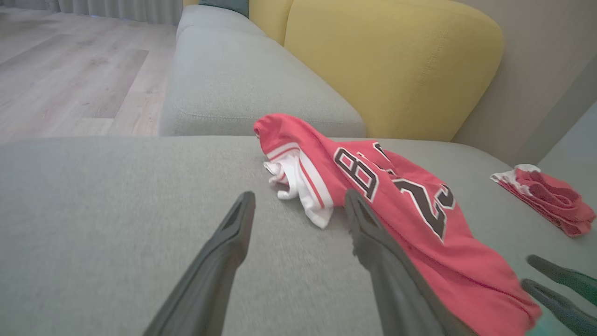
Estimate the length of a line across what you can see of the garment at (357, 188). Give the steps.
Real size ≈ 35.6 cm
Endpoints: (257, 120), (540, 311)
Size in pixels = sqrt((540 - 257)^2 + (311 - 120)^2) = 341 px
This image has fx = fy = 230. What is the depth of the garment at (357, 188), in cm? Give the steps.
Depth = focal length * real size / size in pixels = 230 * 35.6 / 341 = 24.0 cm
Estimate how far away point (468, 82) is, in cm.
62.9
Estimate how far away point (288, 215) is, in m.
0.262
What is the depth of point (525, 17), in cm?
59.5
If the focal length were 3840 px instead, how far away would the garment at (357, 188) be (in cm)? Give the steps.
Depth = focal length * real size / size in pixels = 3840 * 35.6 / 341 = 400.9 cm
